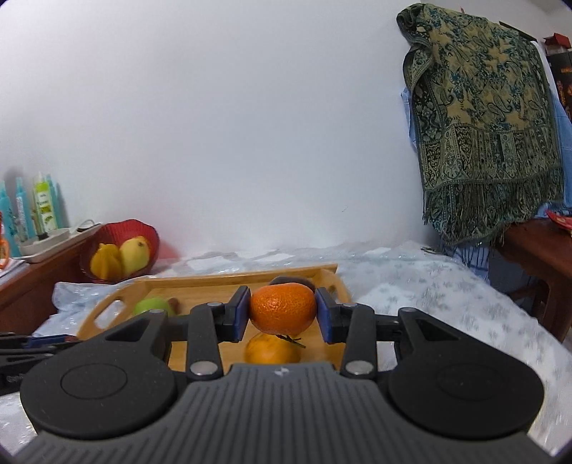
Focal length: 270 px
Q: Depth reading at the spot at pixel (x=223, y=348) (metres)? Roughly is fine.
A: 0.28 m
Q: Please report the distance between the lens and the spot at pixel (x=415, y=202). Measure in metres. Roughly is fine.
A: 0.67 m
Q: what is distance of the spot at pixel (x=137, y=120) to the camera
Measure in metres. Roughly is fine.
A: 0.62 m
Q: How far apart are the spot at pixel (x=232, y=223) and the spot at pixel (x=223, y=348) in real space, point to point (metres)? Roughly is fine.
A: 0.45 m
Q: Is the spot at pixel (x=402, y=117) less than 0.3 m out from the lens? (Y/N)
A: N
